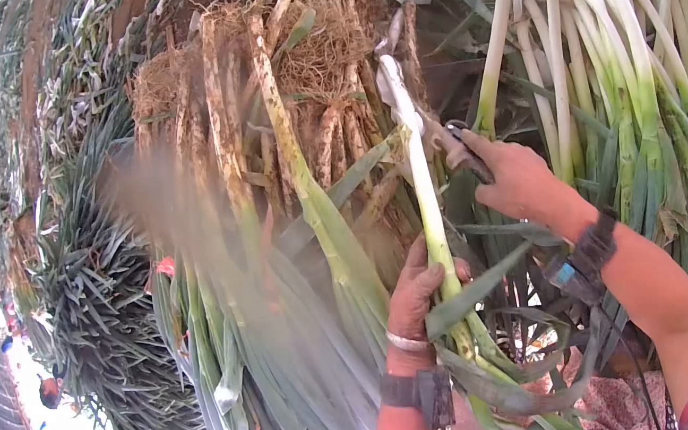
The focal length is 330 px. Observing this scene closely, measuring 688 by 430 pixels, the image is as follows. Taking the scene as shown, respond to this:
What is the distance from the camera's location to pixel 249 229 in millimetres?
413

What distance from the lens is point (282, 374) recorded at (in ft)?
1.32

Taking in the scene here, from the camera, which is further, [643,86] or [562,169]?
[562,169]

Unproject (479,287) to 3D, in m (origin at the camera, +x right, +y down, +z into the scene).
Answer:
(0.135, 0.074, 0.302)

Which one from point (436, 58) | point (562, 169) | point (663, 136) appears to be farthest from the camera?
point (436, 58)

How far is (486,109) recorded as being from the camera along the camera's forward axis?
18.74 inches

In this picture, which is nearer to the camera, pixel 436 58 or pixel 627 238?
pixel 627 238

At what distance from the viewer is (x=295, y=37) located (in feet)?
1.34

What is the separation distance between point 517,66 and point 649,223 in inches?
13.01

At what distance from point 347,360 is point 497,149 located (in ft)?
1.12

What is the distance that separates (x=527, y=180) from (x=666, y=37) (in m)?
0.38

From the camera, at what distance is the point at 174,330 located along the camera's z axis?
1.919 ft

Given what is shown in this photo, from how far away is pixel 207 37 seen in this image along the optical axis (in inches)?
15.26

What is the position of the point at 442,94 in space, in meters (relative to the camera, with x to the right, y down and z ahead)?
(0.246, -0.320, 0.788)

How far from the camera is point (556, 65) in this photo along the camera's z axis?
388 millimetres

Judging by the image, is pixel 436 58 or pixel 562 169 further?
pixel 436 58

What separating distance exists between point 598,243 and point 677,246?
21.1cm

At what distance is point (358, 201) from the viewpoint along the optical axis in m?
0.47

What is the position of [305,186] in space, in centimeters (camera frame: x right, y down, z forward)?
(-4.5, -3.3, 38.5)

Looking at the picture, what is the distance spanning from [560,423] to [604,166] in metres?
0.35

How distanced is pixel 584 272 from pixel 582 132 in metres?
0.30

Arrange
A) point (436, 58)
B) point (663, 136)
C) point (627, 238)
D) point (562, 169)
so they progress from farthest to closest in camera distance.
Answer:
1. point (436, 58)
2. point (562, 169)
3. point (663, 136)
4. point (627, 238)

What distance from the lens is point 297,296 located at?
0.42 meters
